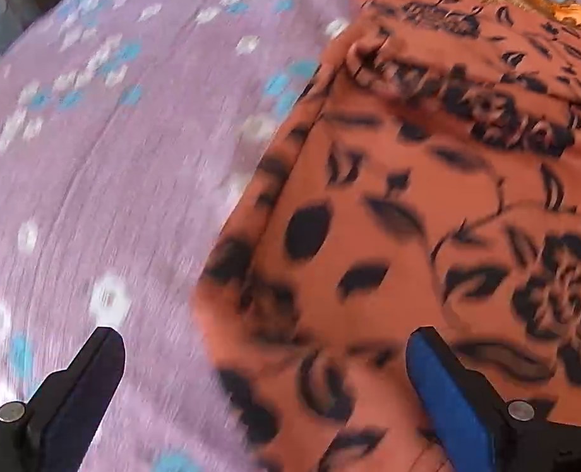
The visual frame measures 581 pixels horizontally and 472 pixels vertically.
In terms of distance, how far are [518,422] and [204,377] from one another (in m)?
0.111

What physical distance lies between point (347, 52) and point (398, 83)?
1.59 inches

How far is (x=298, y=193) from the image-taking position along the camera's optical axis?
17.4 centimetres

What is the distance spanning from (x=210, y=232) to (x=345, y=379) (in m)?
0.091

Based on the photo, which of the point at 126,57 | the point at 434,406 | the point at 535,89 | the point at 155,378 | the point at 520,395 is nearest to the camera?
the point at 434,406

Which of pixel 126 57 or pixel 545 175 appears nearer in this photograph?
pixel 545 175

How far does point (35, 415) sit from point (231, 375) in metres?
0.070

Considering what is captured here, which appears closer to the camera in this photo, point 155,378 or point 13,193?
point 155,378

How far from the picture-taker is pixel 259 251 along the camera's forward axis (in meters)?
0.160

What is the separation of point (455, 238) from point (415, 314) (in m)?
0.039

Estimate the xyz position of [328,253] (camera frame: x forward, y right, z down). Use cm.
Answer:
(15.7, 1.6, 0.7)

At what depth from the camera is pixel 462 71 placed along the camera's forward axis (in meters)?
0.200

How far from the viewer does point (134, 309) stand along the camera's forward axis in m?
0.156

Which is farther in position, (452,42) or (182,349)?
(452,42)

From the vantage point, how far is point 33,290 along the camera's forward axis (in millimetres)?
168

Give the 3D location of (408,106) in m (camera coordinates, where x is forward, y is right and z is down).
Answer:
(0.195, 0.065, -0.070)

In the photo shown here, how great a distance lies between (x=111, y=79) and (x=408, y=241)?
253 millimetres

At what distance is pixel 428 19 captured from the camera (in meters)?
0.241

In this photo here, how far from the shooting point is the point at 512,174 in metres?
0.166

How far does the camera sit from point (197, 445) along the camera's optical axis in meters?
0.129

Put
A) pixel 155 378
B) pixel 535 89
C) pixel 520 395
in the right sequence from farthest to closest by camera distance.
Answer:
pixel 535 89
pixel 155 378
pixel 520 395

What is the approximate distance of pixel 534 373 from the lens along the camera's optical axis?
121mm

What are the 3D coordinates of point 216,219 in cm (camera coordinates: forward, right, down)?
(17.6, -3.4, -0.7)
